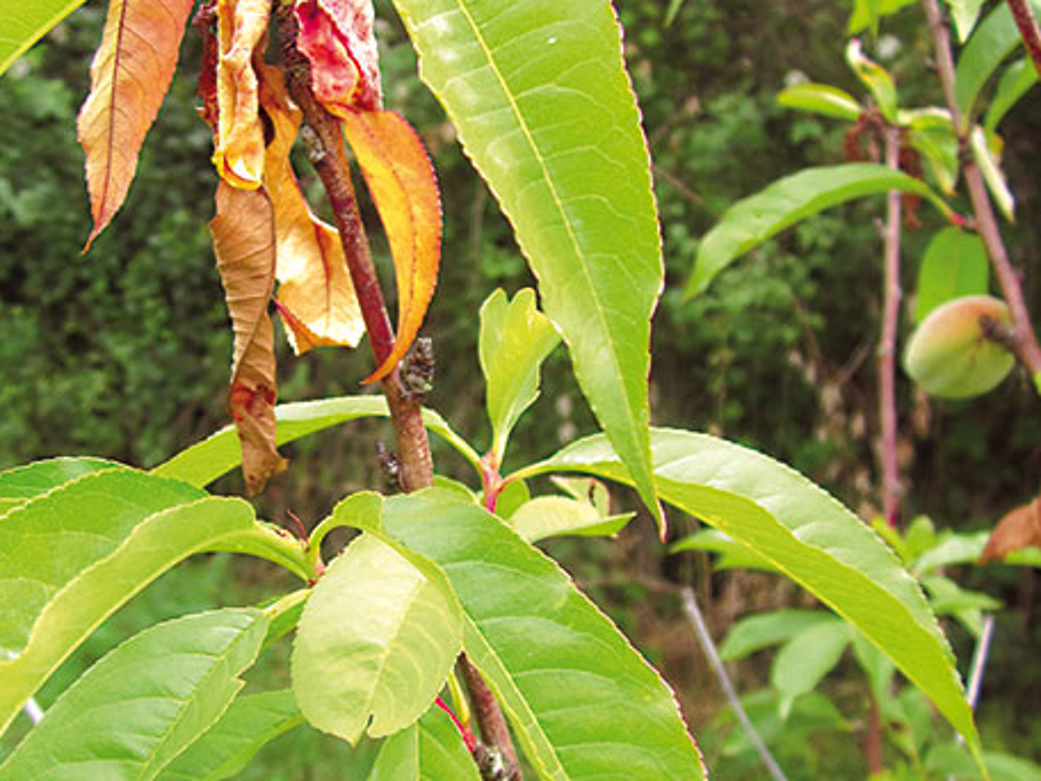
To grasp the unripe green peach at <959, 348>, the gripper must open about 1.1 inches.
The reddish-brown stem at <891, 343> has a width of 0.2 inches.
From the reddish-brown stem at <891, 343> to the drooping leaf at <526, 74> it is 14.7 inches.
Seen from the camera, the reddish-brown stem at <891, 343> lies at a depth of 23.9 inches.
The unripe green peach at <959, 348> lies at roughly 20.5 inches from the camera.
